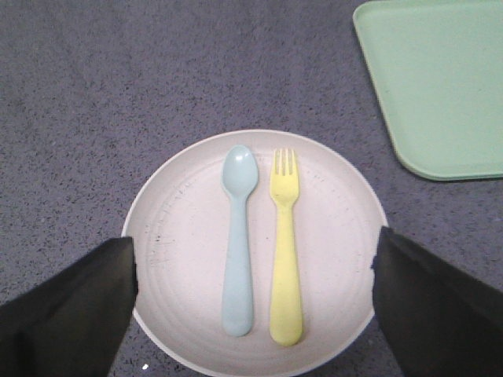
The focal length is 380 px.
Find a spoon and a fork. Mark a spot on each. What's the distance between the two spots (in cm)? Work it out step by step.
Spoon: at (240, 173), depth ≈ 34.1 cm
Fork: at (285, 325), depth ≈ 26.4 cm
Offset across the image ≈ 10.9 cm
Depth offset = 34.1 - 26.4 = 7.7 cm
Total distance = √(offset across the image² + depth offset²) = √(10.9² + 7.7²) = 13.3 cm
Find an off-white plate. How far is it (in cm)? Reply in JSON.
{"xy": [177, 221], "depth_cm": 32.6}
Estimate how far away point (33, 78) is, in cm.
45.4
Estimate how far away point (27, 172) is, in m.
0.37
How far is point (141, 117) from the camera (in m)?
0.40
